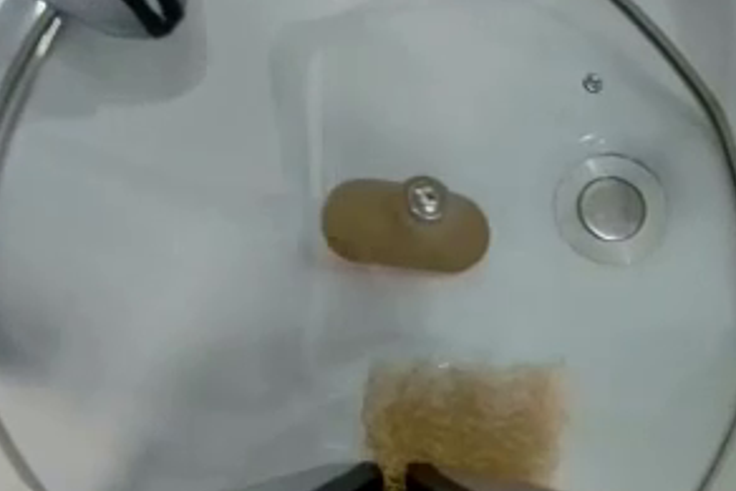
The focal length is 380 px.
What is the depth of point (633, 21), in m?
0.180
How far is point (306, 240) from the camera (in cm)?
20.5
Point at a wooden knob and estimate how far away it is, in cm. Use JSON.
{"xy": [412, 225], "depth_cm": 14.0}
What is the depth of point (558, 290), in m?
0.182
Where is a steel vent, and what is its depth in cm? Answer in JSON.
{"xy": [616, 207], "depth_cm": 18.3}
